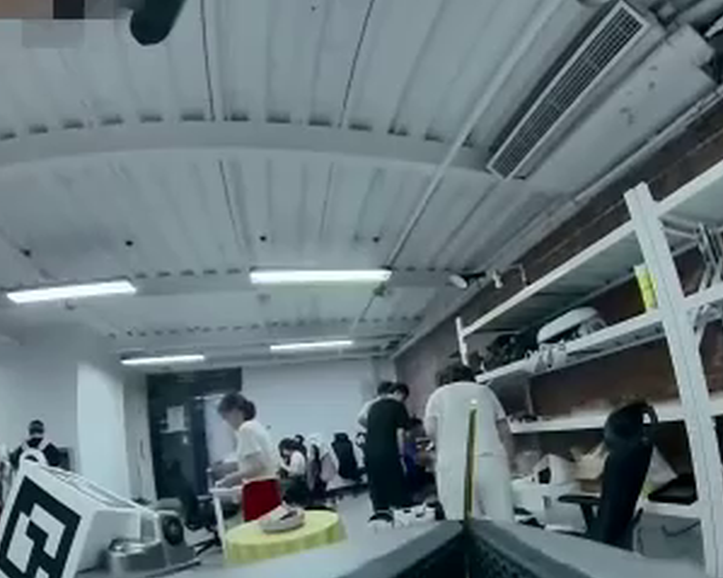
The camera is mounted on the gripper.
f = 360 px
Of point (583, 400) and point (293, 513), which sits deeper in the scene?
That's point (583, 400).
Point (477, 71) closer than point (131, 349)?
yep
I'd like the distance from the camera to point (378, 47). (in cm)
It's 171 cm away.
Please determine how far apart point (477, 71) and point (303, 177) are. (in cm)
approx 137 cm
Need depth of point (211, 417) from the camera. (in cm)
619 cm.
